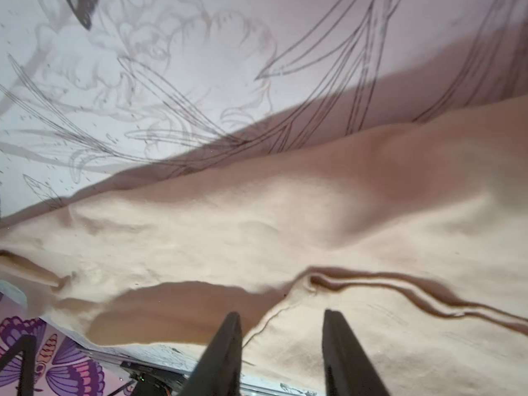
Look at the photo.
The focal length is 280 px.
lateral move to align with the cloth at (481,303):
right 8.7cm
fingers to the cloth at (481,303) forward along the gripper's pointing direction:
2.5cm
